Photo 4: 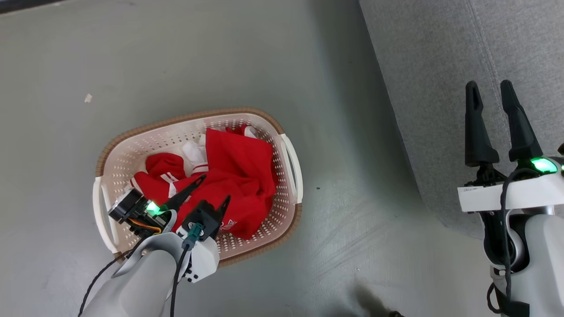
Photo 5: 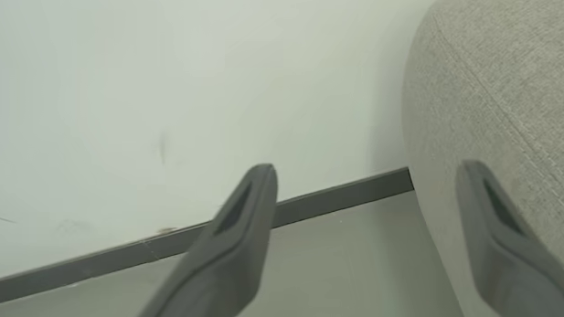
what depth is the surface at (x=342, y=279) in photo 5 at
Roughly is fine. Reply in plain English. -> It's 0.56 m away.
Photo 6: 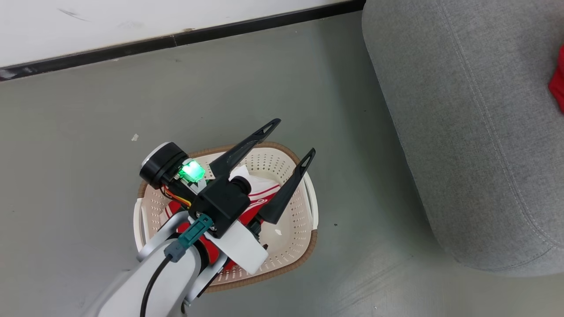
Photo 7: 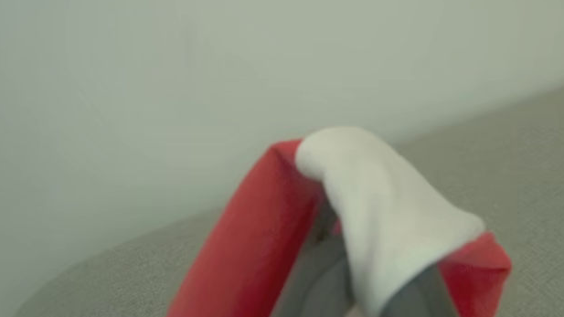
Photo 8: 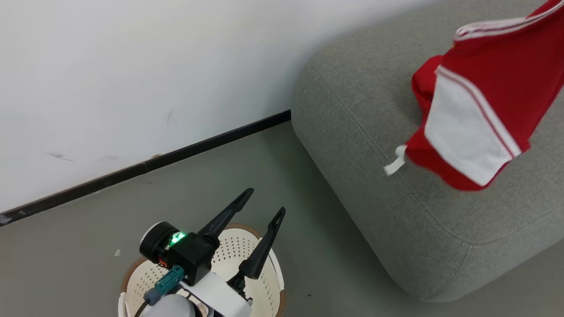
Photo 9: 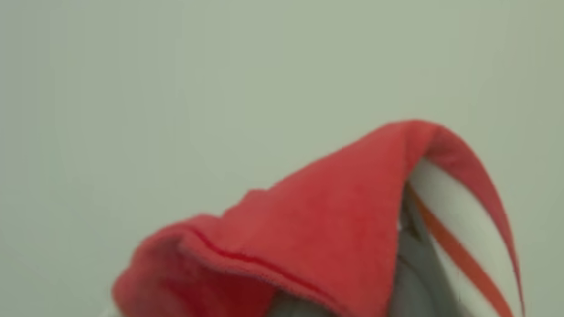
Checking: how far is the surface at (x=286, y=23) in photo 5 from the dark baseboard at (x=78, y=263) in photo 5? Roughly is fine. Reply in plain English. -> It's about 0.48 m.
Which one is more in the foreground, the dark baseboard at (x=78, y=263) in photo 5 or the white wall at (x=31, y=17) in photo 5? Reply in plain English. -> The white wall is in front.
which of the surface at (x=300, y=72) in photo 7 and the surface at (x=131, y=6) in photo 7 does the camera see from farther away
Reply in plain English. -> That's the surface at (x=300, y=72) in photo 7.
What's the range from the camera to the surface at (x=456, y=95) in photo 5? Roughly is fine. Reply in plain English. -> It's 0.28 m away.
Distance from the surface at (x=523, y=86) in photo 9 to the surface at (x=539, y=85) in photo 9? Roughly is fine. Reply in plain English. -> They're about 0.02 m apart.
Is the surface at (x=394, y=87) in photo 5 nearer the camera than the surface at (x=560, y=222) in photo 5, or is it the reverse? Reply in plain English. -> The nearer one is the surface at (x=560, y=222) in photo 5.
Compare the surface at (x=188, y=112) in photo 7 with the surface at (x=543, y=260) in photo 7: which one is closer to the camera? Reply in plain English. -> It looks like the surface at (x=543, y=260) in photo 7 is nearer.
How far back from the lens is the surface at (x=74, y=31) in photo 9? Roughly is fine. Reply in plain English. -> The depth is 0.52 m.
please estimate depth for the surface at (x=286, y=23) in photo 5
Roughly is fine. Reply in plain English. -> It's about 0.46 m away.
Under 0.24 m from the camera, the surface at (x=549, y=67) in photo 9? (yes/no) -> No
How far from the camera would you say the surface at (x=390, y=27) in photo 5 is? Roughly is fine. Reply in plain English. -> The surface at (x=390, y=27) in photo 5 sits about 0.47 m away.
